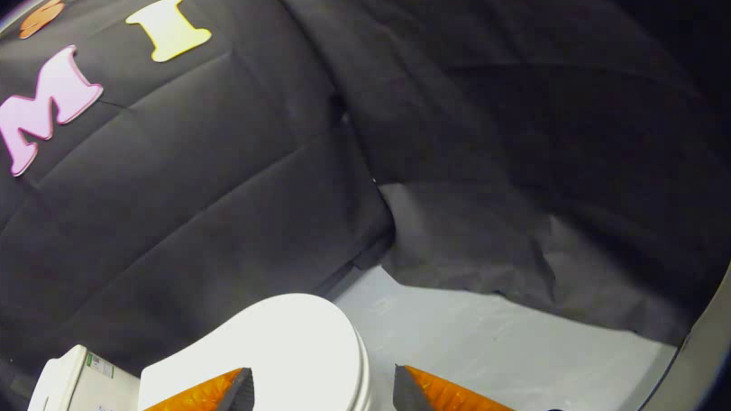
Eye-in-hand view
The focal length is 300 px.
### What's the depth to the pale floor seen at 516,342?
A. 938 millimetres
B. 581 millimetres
B

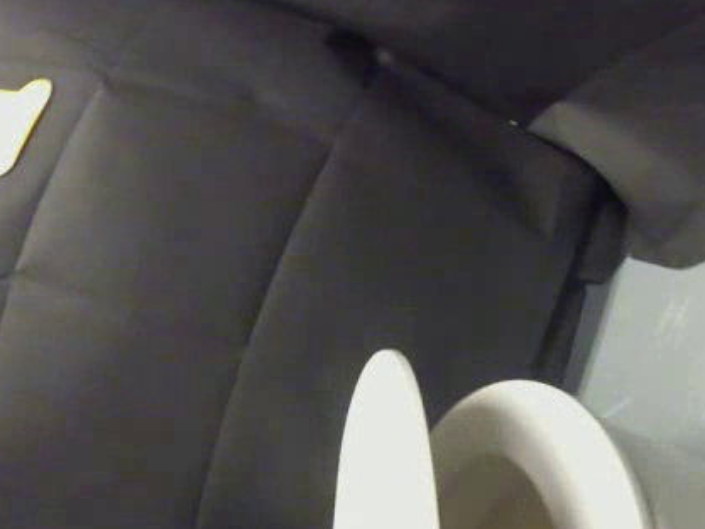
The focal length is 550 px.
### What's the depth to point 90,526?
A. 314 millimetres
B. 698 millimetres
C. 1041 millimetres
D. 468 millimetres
B

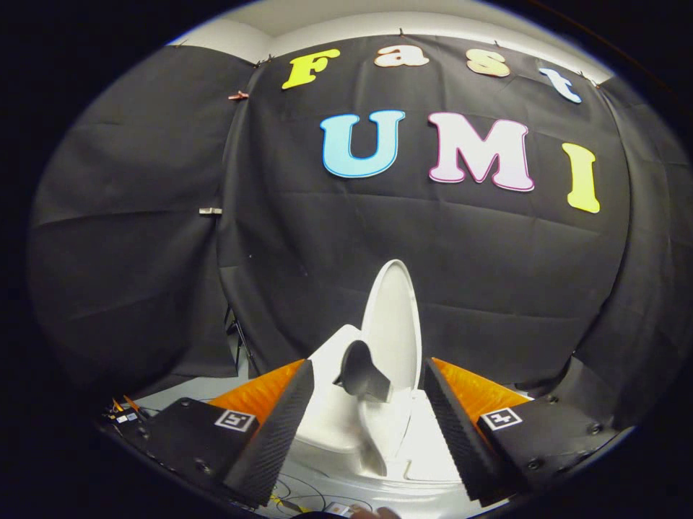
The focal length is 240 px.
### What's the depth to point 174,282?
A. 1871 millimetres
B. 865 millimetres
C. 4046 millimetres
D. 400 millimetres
B

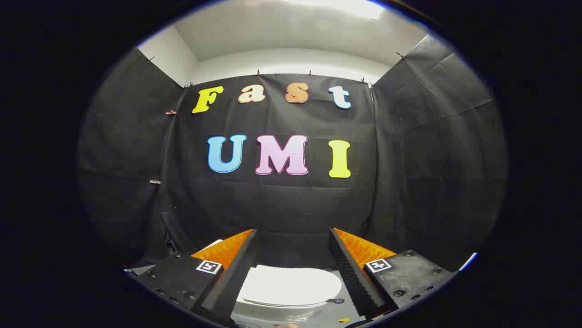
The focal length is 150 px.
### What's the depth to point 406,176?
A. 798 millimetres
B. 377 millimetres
A

